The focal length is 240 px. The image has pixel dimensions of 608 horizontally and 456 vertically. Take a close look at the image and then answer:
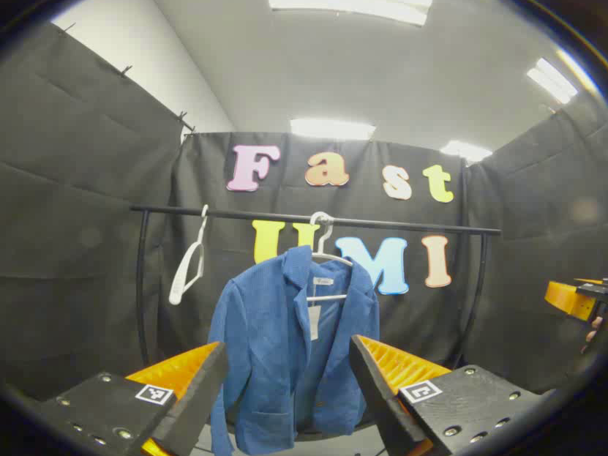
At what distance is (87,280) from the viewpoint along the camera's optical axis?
0.594m

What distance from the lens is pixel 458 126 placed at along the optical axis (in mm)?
2562

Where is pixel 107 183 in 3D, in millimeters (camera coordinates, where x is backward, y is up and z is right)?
(-738, 222, -855)

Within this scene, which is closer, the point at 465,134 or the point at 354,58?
the point at 354,58

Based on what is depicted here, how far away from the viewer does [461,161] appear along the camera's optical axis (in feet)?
4.324

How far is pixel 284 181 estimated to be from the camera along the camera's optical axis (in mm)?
1268

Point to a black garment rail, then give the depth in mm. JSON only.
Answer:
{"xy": [317, 219], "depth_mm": 484}

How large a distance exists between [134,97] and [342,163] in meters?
1.276

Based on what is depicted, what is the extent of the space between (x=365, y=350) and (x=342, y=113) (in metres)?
3.389

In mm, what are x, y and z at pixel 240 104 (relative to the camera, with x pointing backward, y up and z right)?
(-2737, 1961, -848)

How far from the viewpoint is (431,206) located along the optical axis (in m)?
1.206

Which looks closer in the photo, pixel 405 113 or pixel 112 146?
pixel 112 146

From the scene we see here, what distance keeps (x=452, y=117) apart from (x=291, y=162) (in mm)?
2741

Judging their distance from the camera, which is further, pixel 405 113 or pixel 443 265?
pixel 405 113

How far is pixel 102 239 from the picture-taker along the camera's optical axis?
0.705 m

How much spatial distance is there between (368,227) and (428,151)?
4.106 ft

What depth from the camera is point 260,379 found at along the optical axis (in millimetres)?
330

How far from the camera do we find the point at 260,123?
3.287 m
